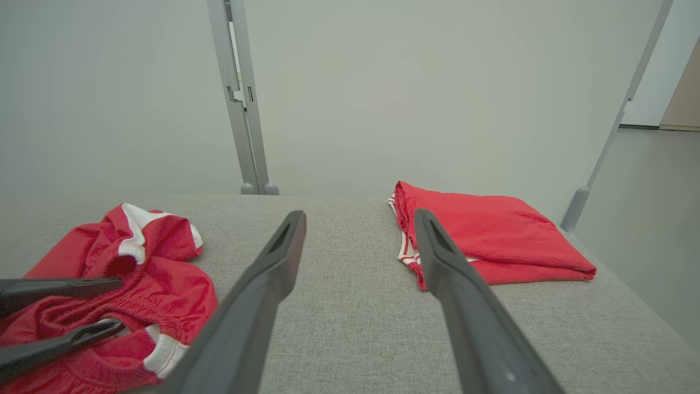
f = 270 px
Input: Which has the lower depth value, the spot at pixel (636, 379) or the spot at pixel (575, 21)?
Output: Should be the spot at pixel (636, 379).
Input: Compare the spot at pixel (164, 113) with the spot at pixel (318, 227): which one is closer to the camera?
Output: The spot at pixel (318, 227), I think.
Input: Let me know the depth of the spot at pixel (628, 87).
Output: It's 661 mm away.
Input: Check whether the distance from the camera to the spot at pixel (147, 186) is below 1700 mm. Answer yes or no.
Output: Yes.
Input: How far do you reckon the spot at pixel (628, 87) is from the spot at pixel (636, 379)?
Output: Straight line: 799 mm.
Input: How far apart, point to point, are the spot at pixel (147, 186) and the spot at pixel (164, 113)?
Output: My estimate is 250 mm.
